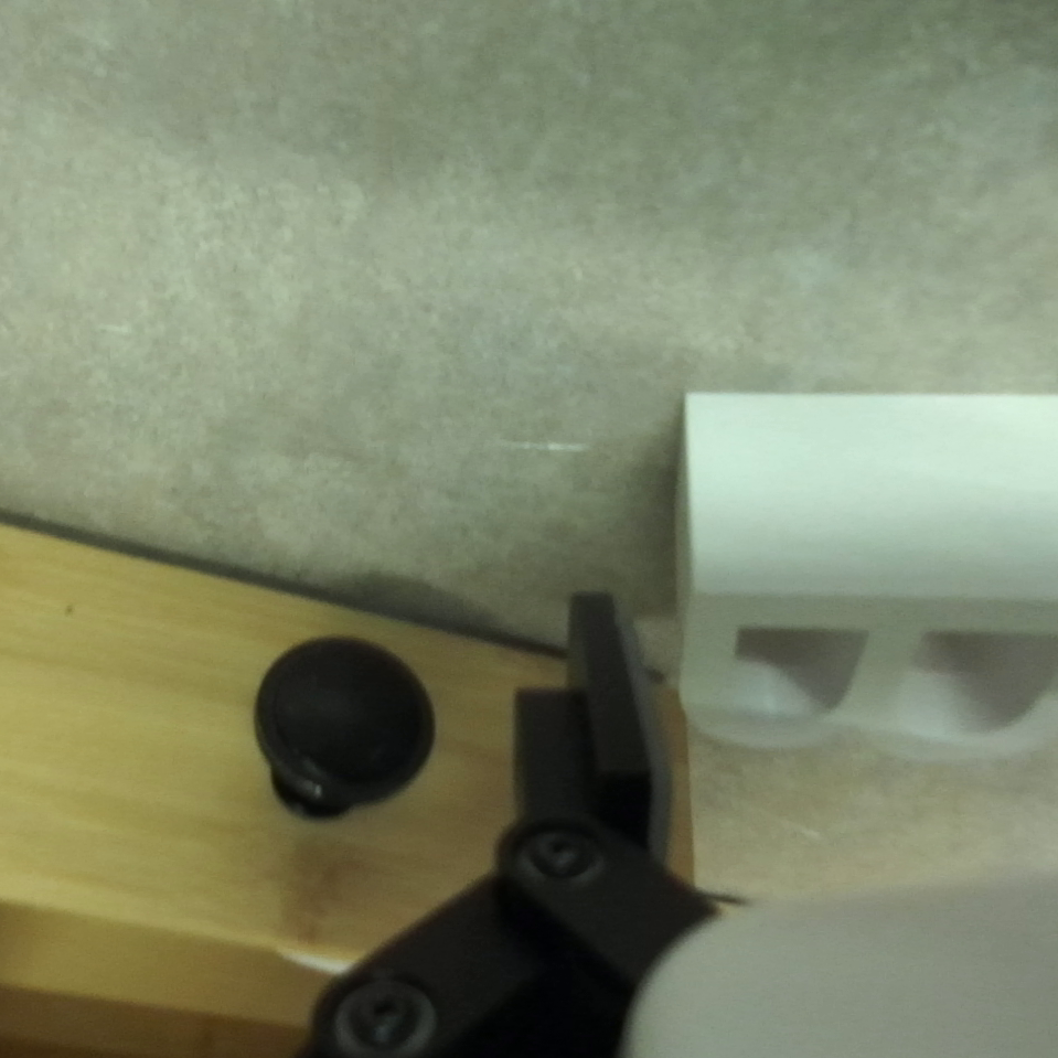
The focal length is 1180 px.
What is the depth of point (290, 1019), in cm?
36.4
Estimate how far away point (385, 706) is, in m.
0.20
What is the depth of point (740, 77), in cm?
14.8
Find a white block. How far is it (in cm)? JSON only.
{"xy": [912, 577], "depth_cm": 17.0}
